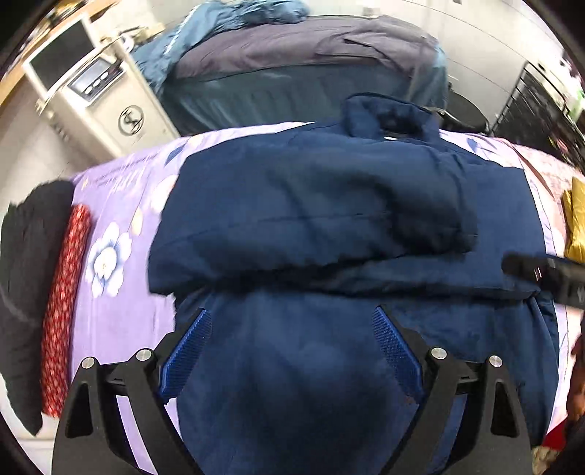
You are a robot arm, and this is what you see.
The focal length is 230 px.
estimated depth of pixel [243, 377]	17.8 centimeters.
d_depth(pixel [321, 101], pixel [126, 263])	42.4 centimeters.
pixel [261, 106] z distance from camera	86.7 centimeters.
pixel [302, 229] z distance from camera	18.3 centimeters.
